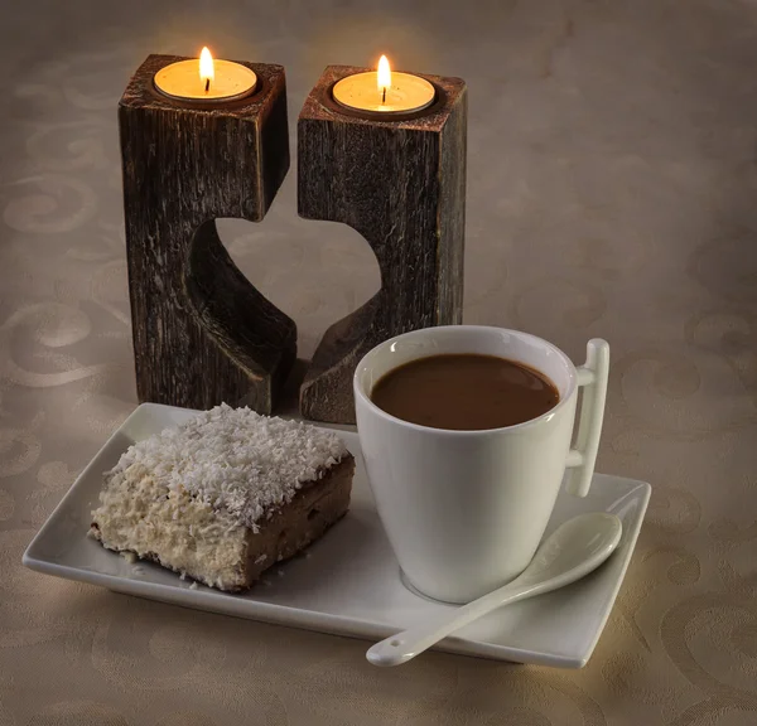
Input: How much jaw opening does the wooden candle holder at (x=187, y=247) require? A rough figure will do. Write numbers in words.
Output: five centimetres
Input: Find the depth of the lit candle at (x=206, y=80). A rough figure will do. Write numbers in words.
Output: seventy-five centimetres
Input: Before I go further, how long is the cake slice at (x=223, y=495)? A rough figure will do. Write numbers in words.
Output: nine centimetres
